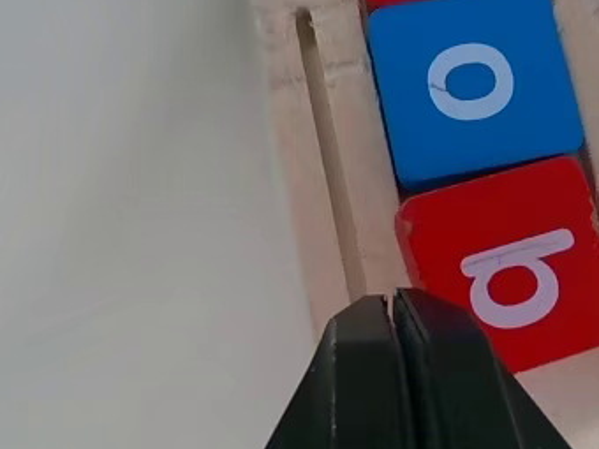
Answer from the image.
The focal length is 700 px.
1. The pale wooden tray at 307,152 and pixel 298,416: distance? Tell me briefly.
Roughly 6.1 centimetres in a straight line.
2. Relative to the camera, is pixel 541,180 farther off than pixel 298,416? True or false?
True.
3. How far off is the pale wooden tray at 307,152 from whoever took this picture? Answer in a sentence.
The pale wooden tray at 307,152 sits about 12.2 centimetres away.
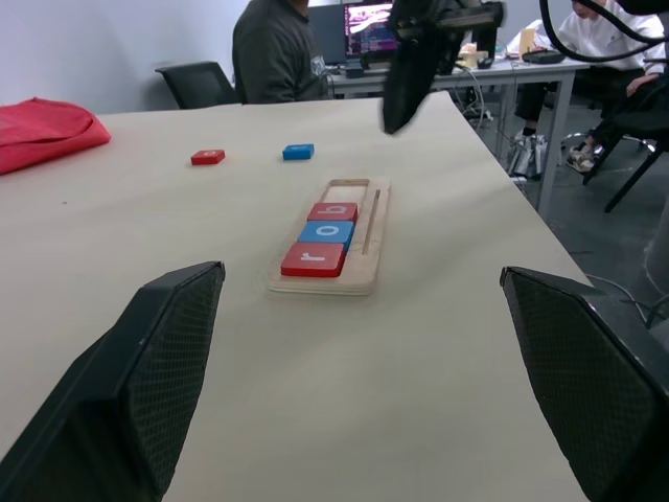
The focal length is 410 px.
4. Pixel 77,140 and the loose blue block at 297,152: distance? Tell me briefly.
Roughly 30.6 centimetres in a straight line.
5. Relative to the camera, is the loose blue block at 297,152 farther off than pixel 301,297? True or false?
True.
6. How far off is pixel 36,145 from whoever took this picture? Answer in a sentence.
Pixel 36,145 sits about 47.1 centimetres away.
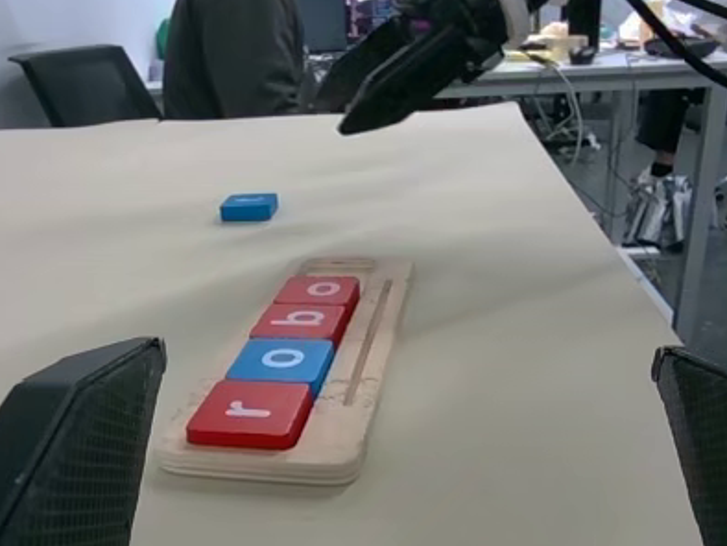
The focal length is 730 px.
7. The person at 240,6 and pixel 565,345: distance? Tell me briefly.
Roughly 83.8 centimetres in a straight line.
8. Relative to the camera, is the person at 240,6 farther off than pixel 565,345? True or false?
True.
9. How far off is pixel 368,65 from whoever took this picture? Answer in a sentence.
Pixel 368,65 sits about 39.1 centimetres away.
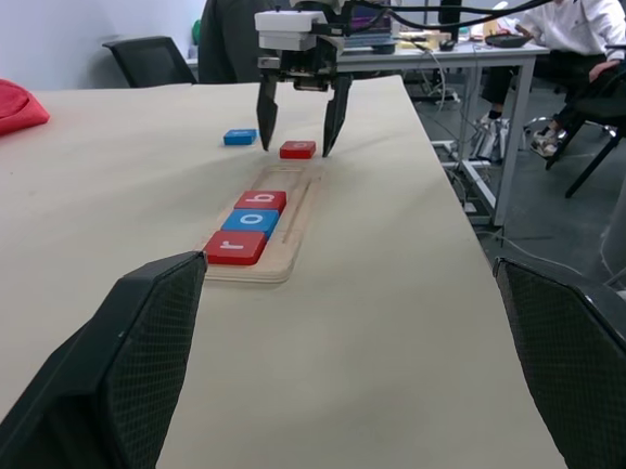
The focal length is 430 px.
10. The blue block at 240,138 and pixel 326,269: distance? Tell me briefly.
Roughly 23.9 centimetres in a straight line.
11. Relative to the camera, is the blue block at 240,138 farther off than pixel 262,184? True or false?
True.
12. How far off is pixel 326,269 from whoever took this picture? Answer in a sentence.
Pixel 326,269 sits about 22.6 centimetres away.
